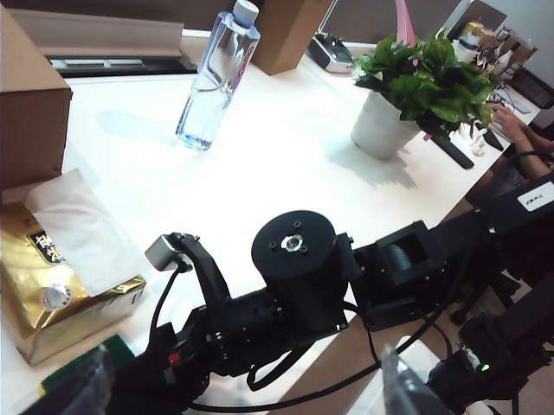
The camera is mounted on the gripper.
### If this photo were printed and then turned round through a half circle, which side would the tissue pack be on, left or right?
right

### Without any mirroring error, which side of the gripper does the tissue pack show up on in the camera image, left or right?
left

